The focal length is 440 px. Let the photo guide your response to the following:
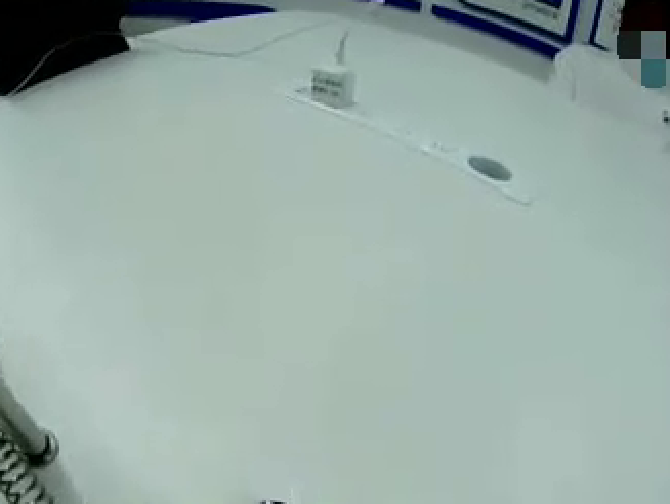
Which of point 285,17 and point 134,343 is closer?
point 134,343

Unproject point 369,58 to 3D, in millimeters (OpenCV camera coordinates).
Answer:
(61, -294, 612)

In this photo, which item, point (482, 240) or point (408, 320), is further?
point (482, 240)

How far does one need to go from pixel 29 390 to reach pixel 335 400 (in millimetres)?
131

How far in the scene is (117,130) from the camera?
34.2 centimetres

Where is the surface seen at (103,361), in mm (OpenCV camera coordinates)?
(-98, 45, 161)

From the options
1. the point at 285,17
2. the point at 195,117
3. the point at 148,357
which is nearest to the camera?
the point at 148,357

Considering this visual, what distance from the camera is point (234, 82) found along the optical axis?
0.455m

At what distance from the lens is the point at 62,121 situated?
360 millimetres

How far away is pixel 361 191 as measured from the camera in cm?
29.2

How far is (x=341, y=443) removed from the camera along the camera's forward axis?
0.150 meters

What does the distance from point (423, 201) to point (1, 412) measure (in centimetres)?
26.9

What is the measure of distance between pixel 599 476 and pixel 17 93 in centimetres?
70.3

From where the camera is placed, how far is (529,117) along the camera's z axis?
0.523 metres

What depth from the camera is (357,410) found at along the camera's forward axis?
0.163 meters

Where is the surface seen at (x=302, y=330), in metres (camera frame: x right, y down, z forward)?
(-0.014, 0.035, 0.191)

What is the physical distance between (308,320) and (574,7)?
195.8cm

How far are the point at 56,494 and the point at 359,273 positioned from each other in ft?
0.573

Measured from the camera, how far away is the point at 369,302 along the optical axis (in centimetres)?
21.0

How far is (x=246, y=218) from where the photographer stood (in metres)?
0.252

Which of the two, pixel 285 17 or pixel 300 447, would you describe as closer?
pixel 300 447

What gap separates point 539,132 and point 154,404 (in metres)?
0.513

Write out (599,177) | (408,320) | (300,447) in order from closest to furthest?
(300,447) → (408,320) → (599,177)
